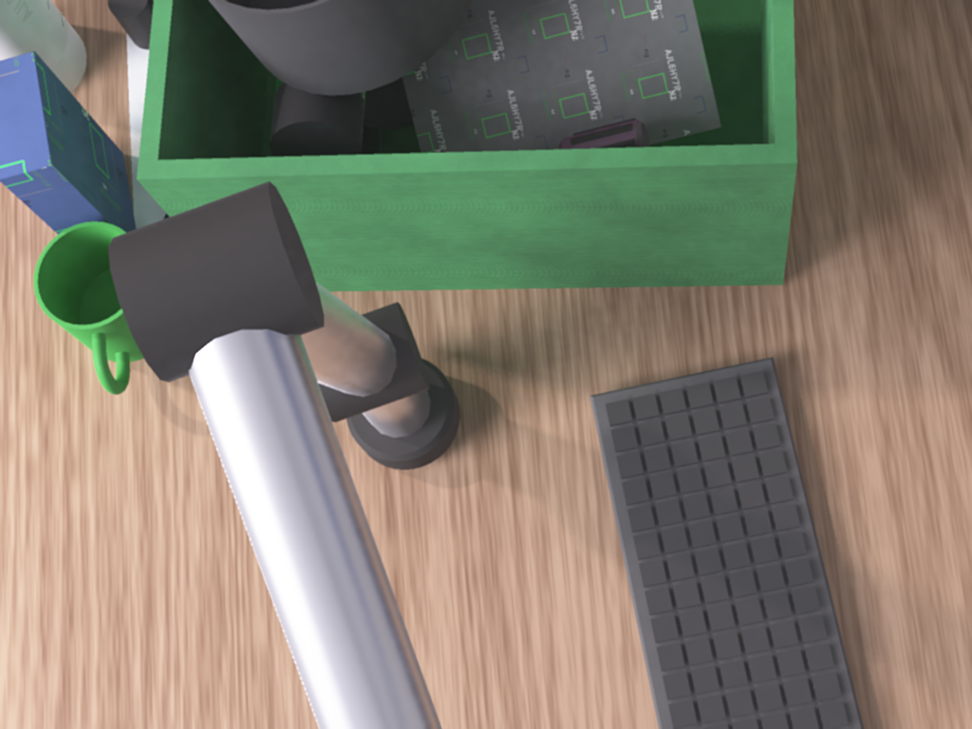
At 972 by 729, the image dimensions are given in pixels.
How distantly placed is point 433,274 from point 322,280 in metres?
0.08

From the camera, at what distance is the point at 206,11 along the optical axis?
1109 mm

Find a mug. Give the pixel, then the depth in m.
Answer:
[87,298], 1.227 m

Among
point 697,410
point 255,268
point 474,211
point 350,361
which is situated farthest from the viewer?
point 697,410

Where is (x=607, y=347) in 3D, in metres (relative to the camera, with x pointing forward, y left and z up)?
(1.166, -0.087, 0.012)

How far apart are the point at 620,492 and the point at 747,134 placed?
0.929 ft

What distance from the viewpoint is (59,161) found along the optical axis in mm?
1088

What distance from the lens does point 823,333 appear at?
1.15 metres

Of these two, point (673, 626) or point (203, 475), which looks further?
point (203, 475)

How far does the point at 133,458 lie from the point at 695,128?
46.7 centimetres

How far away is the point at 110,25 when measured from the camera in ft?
4.25

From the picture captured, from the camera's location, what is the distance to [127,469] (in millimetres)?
1190

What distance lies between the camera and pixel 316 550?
0.61 metres

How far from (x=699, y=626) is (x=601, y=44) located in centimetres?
39.4

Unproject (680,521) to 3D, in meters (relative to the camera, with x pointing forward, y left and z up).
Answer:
(1.108, -0.131, -0.106)

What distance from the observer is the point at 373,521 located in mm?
1154

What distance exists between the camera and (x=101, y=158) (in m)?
1.19

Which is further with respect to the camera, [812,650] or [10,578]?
[10,578]
